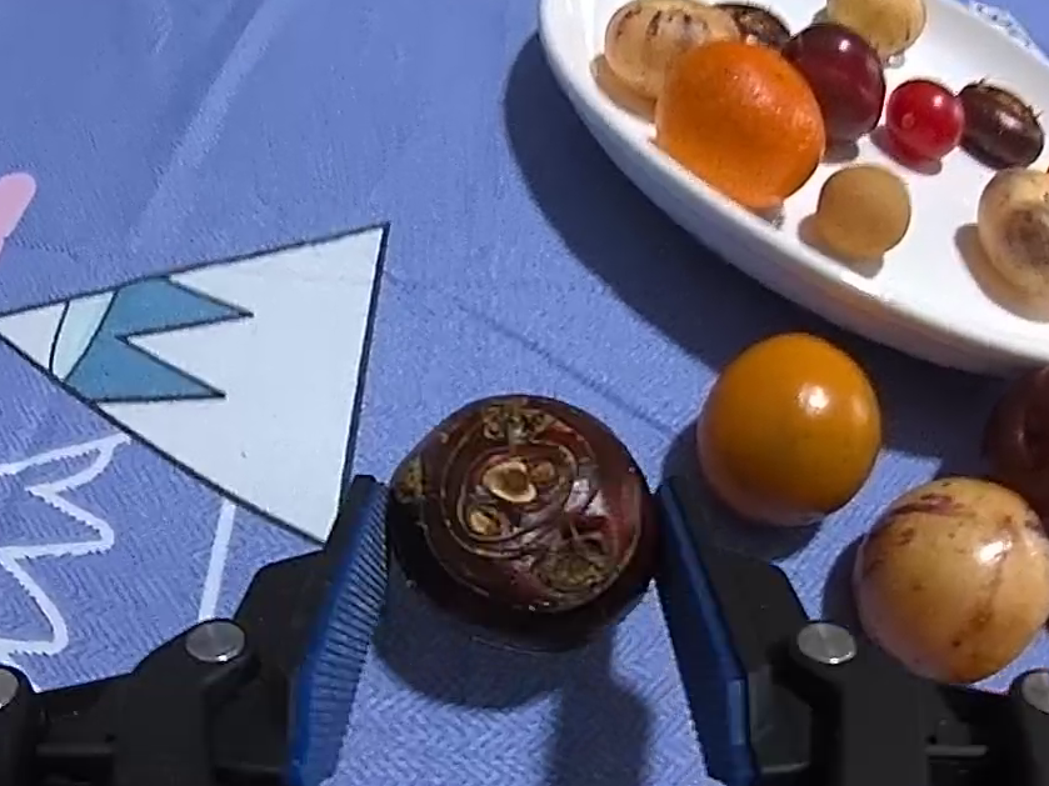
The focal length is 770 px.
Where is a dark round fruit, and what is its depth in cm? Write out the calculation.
Location: (518, 509)
Edges: (424, 437), (631, 603)
Size in the image = √((631 − 424)² + (603 − 437)²) = 265 px
True size ≈ 3.9 cm
Depth = focal length × true size ÷ size in the image = 770 × 3.9 ÷ 265 = 11.3 cm
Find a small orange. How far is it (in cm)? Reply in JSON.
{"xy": [740, 119], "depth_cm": 18.4}
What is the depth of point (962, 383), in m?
0.189
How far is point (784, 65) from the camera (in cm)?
19.2
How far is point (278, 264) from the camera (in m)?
0.192
